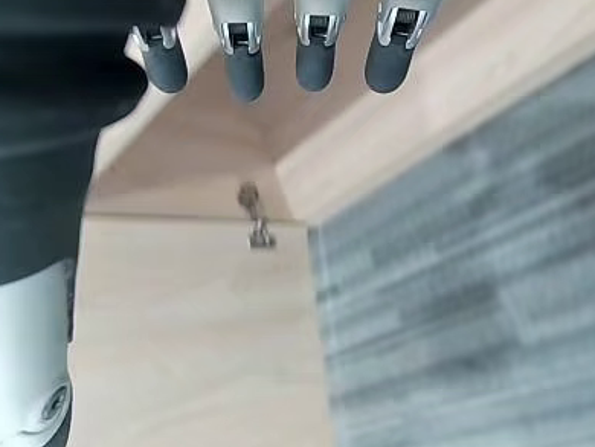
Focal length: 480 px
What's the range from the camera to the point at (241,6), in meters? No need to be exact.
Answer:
0.13 m.
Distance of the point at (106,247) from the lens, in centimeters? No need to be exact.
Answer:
51 cm.
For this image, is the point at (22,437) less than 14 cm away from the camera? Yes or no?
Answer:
Yes.
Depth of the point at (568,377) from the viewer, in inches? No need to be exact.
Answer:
25 in.
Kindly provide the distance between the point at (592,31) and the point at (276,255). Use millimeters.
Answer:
468 mm.
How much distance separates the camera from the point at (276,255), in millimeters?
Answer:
740 mm.
